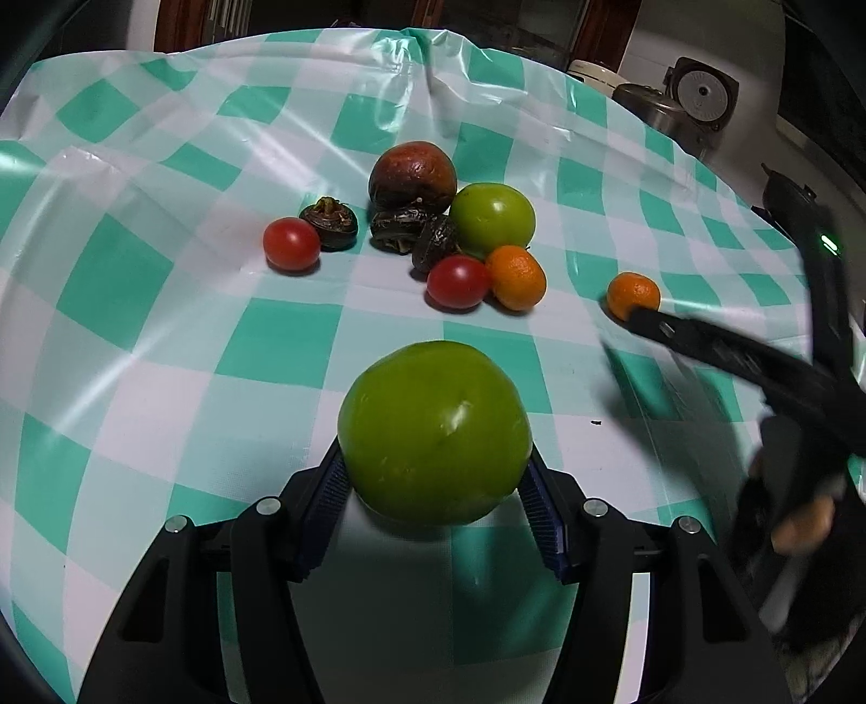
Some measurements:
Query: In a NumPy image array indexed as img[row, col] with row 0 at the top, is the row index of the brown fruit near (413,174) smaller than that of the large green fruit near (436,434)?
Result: yes
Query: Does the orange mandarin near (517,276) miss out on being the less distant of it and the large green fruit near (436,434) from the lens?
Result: yes
